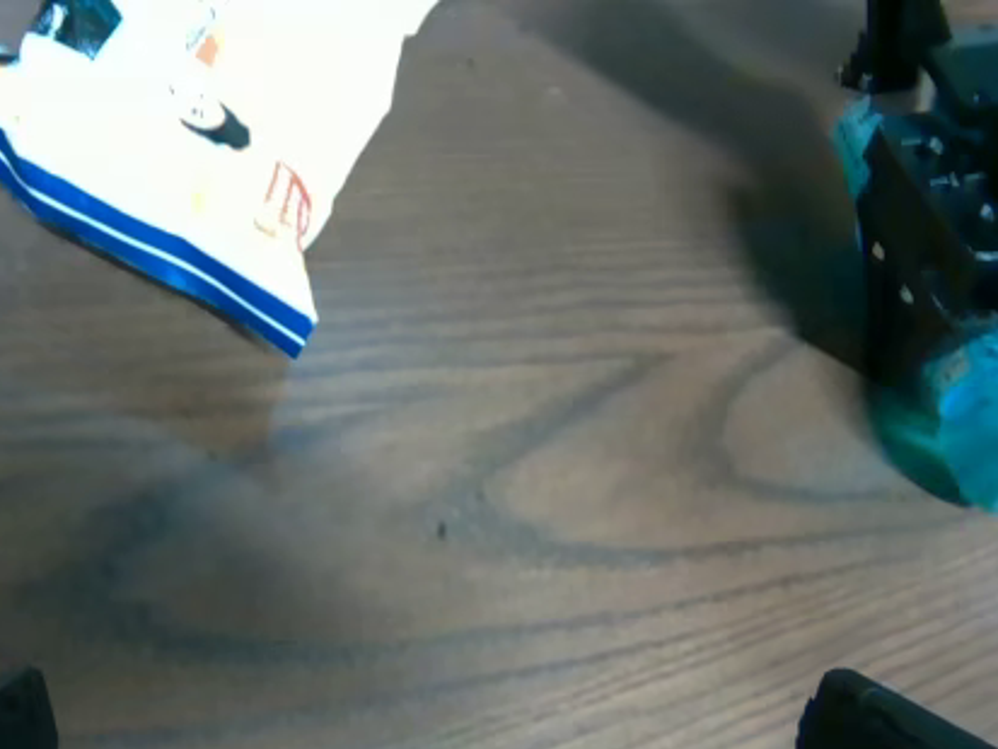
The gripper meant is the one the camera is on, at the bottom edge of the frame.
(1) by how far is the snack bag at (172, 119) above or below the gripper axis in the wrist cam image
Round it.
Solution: Up: 6 centimetres
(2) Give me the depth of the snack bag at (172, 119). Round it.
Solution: 19 centimetres
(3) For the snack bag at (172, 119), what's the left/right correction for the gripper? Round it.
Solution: Left: 6 centimetres
